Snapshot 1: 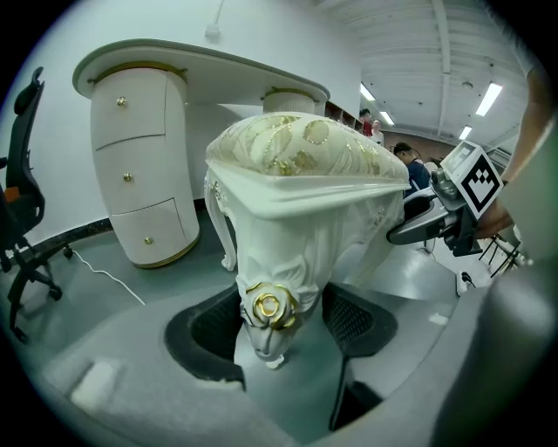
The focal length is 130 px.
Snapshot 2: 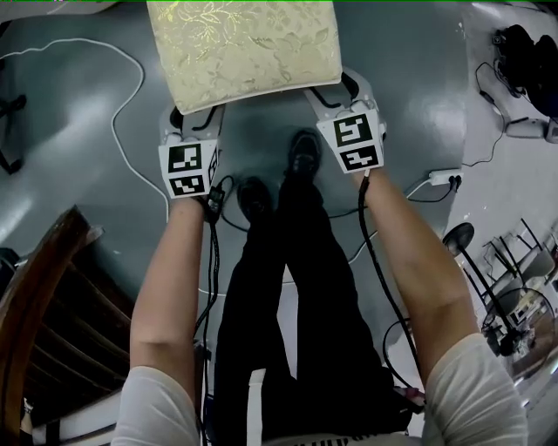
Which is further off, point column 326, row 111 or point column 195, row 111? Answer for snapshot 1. Point column 326, row 111.
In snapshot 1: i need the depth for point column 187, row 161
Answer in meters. 0.708 metres.
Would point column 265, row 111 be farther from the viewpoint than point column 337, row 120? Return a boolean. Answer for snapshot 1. False
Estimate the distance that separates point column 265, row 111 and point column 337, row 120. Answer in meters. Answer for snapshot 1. 1.077 metres.
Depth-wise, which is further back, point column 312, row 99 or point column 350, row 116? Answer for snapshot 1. Point column 350, row 116.
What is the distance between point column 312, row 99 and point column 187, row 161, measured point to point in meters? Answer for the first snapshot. 0.817 metres.
